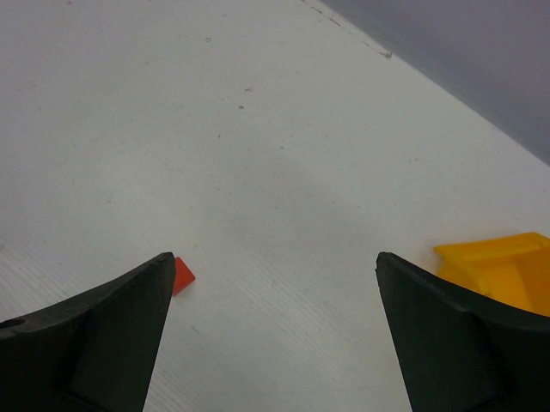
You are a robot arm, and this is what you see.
The distance from the camera to the spot at pixel (494, 54) is 42.7cm.
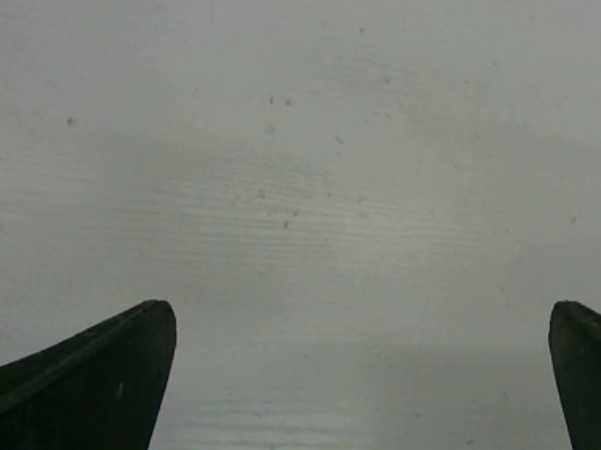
The distance from the camera to the spot at pixel (412, 48) is 32.4cm.
